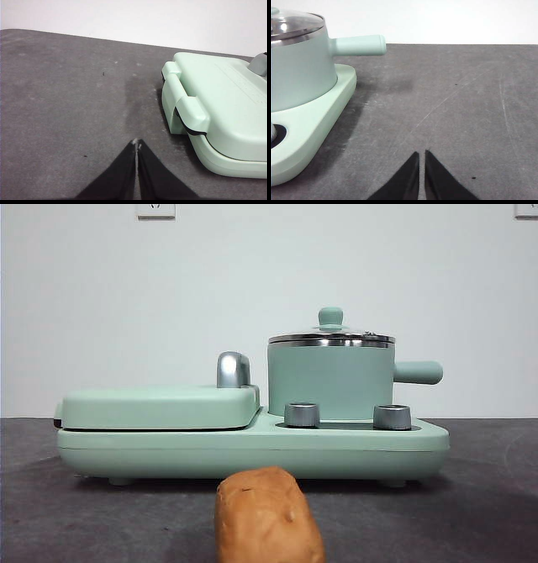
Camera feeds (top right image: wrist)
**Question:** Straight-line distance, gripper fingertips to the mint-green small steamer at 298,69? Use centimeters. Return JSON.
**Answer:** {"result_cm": 21.8}

